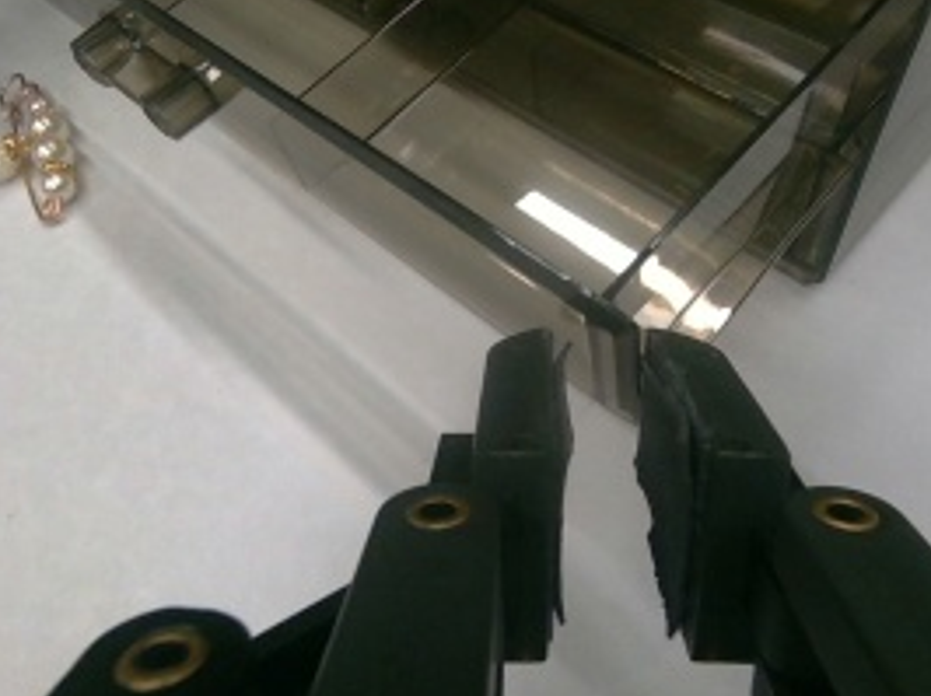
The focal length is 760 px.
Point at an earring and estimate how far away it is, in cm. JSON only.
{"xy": [29, 152], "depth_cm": 19.7}
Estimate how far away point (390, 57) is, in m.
0.211
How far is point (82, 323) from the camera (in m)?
0.175
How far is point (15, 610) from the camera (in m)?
0.142
